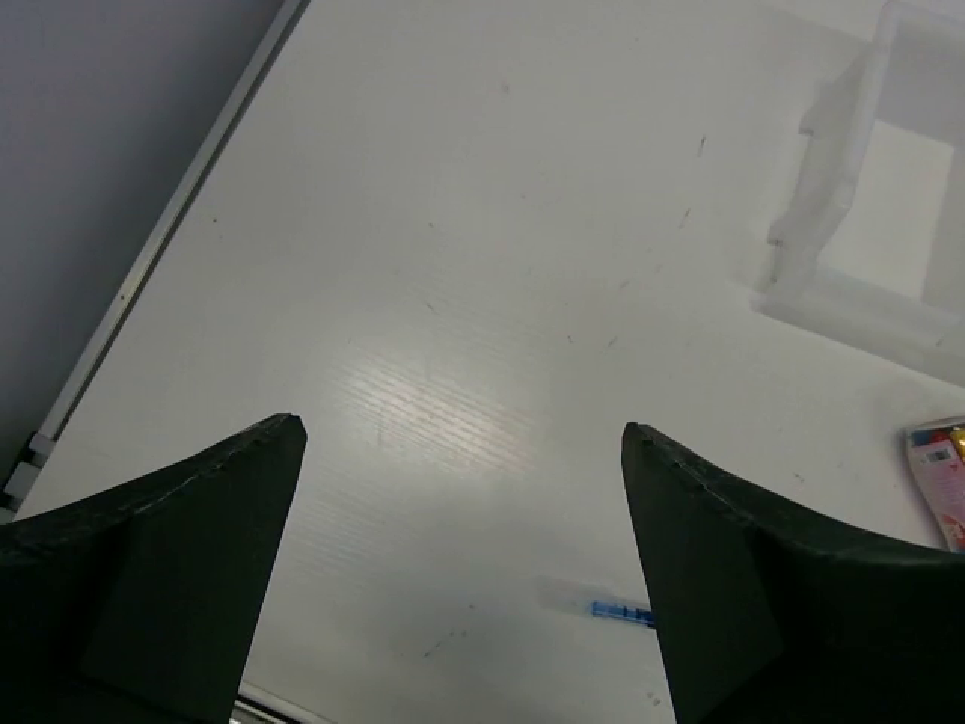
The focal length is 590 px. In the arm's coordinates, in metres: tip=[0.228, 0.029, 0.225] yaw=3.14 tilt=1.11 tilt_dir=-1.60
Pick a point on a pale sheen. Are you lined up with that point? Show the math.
Pale sheen: at (438, 430)
Where the gripper would land, going straight down: (453, 474)
Offset right in the picture ≈ -0.010 m
Offset up in the picture ≈ 0.027 m
Picture right, in the arm's axes = (cos(yaw), sin(yaw)) = (cos(3.14), sin(3.14)) = (-1.000, 0.002)
Picture up, in the arm's axes = (-sin(yaw), cos(yaw)) = (-0.002, -1.000)
Move = offset right · picture right + offset up · picture up = -0.010 · (-1.000, 0.002) + 0.027 · (-0.002, -1.000) = (0.010, -0.027) m
Goal = tip + move = (0.228, 0.029) + (0.010, -0.027) = (0.238, 0.002) m
Length of the move = √(0.010² + (-0.027)²) = 0.029 m
Lined up (within 0.02 m)? 0.029 ≥ 0.02, so no
